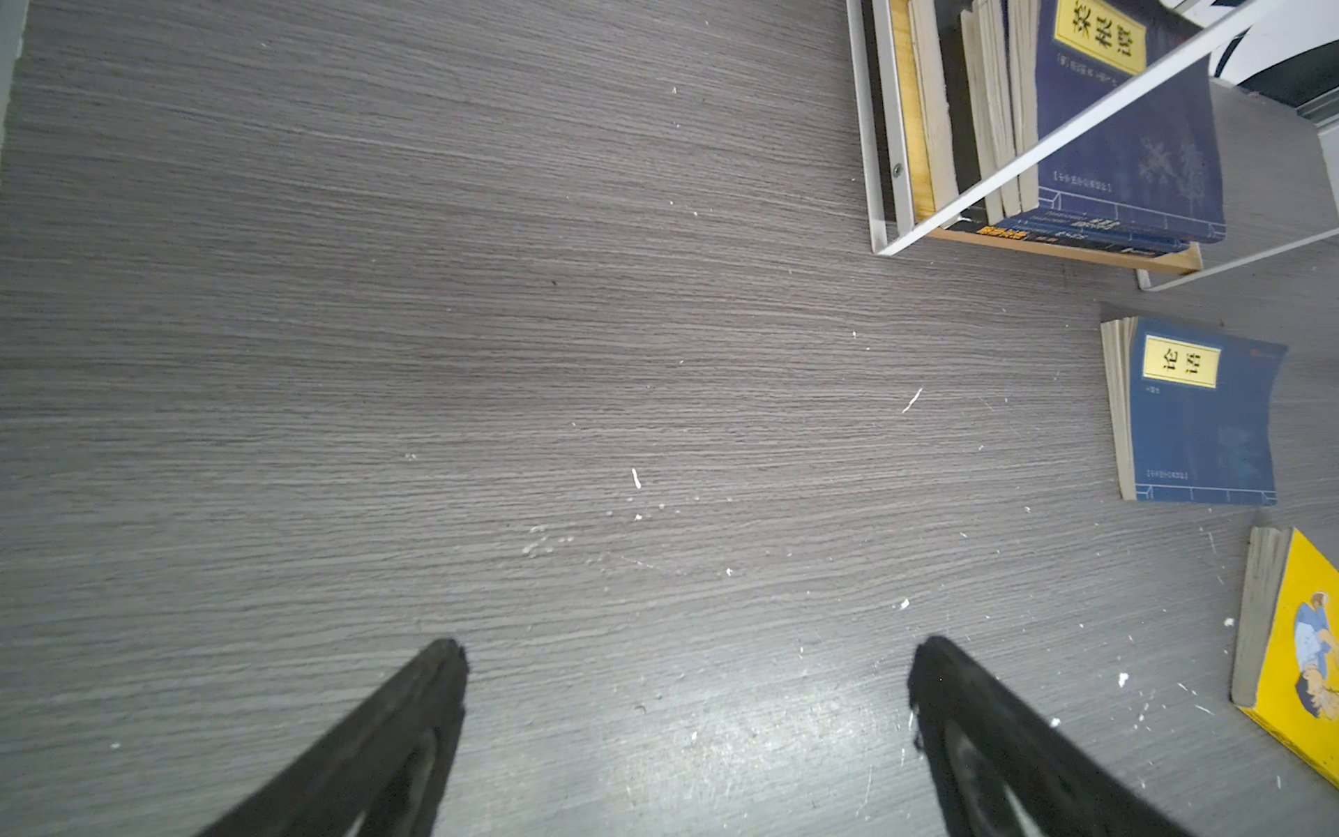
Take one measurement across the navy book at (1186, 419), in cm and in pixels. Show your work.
True size ≈ 13.5 cm
Opposite edges: (1181, 502), (1194, 323)
Size in pixels = √((1194 - 1181)² + (502 - 323)²) = 179 px
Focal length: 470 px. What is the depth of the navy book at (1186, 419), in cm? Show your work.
Distance from the camera = focal length · true size / size in pixels = 470 · 13.5 / 179 = 35.4 cm
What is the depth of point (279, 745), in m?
0.177
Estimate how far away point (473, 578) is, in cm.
20.6
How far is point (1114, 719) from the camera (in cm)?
31.7
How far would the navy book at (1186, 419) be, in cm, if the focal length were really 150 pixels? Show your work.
Distance from the camera = focal length · true size / size in pixels = 150 · 13.5 / 179 = 11.3 cm
